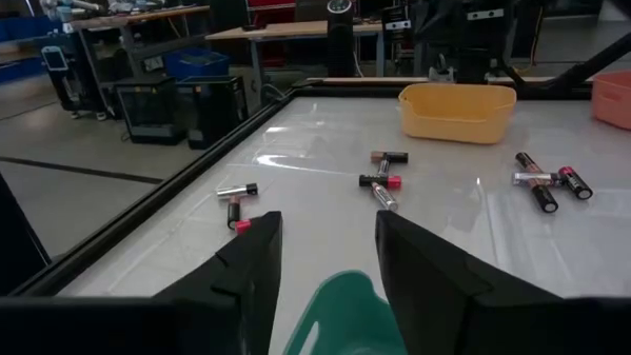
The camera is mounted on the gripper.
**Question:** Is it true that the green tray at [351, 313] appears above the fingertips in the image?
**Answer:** no

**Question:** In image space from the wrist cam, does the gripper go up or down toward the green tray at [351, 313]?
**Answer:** down

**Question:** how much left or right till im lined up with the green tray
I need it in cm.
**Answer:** 2.6 cm right

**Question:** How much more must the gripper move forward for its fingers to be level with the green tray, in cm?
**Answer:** 8.1 cm

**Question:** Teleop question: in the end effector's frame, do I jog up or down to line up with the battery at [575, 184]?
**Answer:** down

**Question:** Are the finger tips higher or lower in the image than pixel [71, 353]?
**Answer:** higher

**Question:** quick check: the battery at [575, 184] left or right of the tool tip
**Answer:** right

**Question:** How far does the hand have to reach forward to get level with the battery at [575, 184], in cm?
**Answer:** 23.0 cm

